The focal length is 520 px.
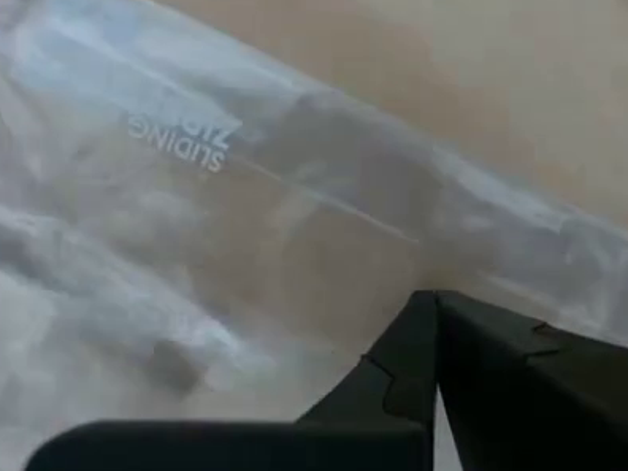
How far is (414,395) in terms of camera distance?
0.179 feet

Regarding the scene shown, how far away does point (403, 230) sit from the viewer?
0.094m

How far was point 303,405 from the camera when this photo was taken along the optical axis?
101 millimetres

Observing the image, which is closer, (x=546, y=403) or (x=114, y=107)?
(x=546, y=403)

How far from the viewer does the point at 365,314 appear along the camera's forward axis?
0.319 ft

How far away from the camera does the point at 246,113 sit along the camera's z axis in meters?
0.092

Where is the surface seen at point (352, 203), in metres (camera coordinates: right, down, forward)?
(0.007, -0.006, 0.093)

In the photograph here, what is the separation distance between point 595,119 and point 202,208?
7.3 cm

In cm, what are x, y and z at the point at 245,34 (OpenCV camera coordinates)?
(-1.2, -3.5, 8.9)

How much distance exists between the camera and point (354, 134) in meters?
0.091

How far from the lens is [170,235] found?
9.7 cm

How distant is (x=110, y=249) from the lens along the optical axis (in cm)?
9.8

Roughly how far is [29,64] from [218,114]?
0.032 m

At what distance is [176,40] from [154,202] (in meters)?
0.028

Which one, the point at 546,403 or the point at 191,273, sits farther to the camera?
the point at 191,273

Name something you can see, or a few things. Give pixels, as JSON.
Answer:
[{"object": "clear bag", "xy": [192, 237]}]

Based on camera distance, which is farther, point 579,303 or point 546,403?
point 579,303

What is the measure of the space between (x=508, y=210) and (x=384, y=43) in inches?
1.48
